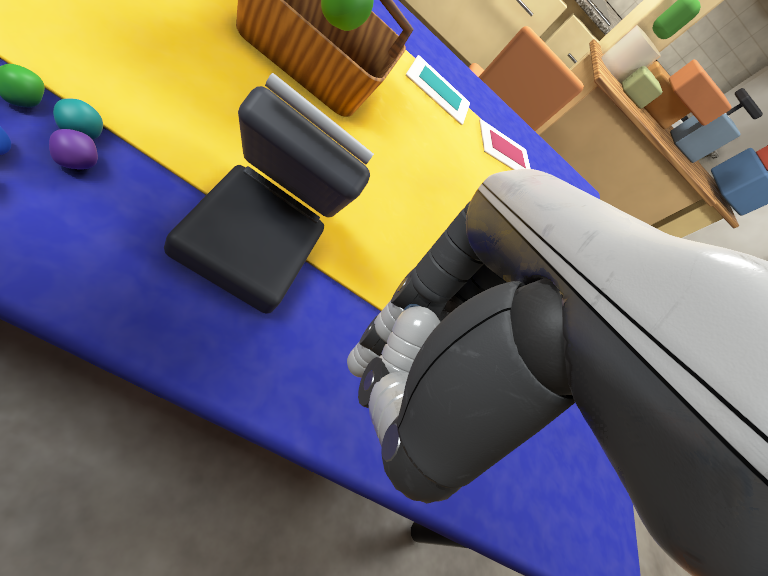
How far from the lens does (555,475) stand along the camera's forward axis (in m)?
0.91

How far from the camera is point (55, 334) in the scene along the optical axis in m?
0.51

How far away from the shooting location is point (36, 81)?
58.6cm

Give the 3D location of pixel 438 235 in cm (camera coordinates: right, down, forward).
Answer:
(14.6, -14.0, 103.4)

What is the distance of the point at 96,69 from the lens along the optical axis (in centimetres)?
68.9

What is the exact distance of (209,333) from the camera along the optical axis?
61.3 cm

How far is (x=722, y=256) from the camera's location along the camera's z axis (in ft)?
0.24

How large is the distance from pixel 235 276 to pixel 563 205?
580 millimetres

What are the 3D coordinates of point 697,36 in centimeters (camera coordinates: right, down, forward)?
(296.9, -238.2, 366.7)

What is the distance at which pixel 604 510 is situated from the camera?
0.95 metres

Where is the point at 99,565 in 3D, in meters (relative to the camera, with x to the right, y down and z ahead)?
(-0.705, 0.687, 0.959)

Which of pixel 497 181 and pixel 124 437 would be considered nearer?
pixel 497 181

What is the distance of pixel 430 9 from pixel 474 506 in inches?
147.88

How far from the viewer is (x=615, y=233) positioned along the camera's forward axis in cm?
9.4

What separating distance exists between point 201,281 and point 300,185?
0.749 feet

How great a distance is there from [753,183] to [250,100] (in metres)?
3.44

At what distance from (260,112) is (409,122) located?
77.1cm

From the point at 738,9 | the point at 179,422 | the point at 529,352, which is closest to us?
the point at 529,352

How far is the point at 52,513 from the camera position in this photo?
952mm

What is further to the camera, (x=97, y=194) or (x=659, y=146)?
(x=659, y=146)

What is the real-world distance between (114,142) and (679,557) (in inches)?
32.89

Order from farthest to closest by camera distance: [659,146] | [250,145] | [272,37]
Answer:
[659,146]
[272,37]
[250,145]

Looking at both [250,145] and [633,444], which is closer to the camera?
[633,444]
